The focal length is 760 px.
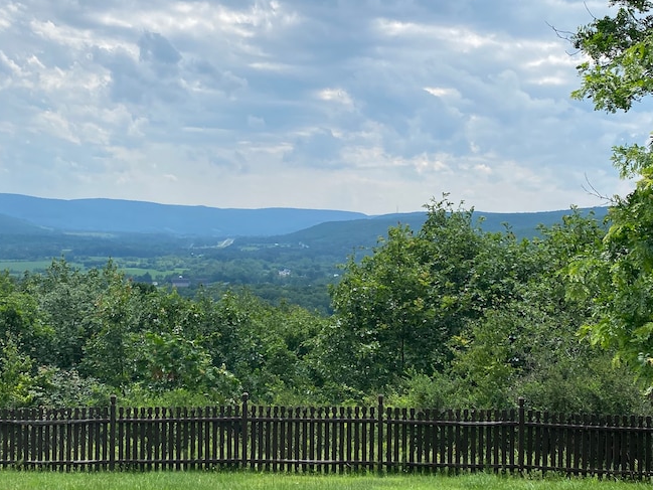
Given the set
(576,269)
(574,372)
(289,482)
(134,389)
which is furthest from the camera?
(134,389)

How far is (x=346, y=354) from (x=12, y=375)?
38.0 ft

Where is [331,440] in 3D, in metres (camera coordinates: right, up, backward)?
(0.07, -3.75, -14.70)

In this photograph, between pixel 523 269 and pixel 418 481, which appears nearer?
pixel 418 481

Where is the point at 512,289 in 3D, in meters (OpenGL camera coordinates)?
(6.63, -1.58, -27.97)

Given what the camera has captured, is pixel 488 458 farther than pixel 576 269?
Yes

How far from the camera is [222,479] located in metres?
13.5

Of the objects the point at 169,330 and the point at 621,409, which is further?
the point at 169,330

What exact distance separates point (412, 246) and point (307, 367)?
6.68 meters

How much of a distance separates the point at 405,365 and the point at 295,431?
1293cm

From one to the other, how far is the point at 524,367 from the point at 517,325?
2492 millimetres

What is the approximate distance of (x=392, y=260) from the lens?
2880cm

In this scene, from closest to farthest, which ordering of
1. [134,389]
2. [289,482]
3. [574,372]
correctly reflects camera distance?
1. [289,482]
2. [574,372]
3. [134,389]

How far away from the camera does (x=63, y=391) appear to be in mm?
23193

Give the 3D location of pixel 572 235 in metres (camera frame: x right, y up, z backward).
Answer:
(7.02, 0.27, -22.51)

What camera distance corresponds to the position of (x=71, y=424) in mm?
14634

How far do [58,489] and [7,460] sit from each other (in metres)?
3.02

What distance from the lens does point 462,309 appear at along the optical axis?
27.5 m

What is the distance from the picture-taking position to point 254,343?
1087 inches

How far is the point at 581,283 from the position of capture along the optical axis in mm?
8079

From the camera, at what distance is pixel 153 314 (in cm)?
2721

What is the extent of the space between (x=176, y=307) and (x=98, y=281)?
8062mm

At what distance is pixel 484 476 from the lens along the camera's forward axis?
13775mm
